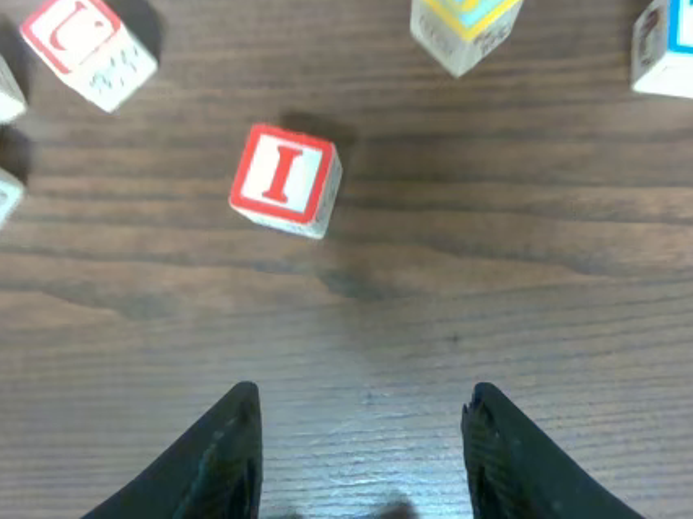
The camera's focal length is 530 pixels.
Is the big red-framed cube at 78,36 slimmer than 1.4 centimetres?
no
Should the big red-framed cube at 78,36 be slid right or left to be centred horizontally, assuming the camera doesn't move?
right
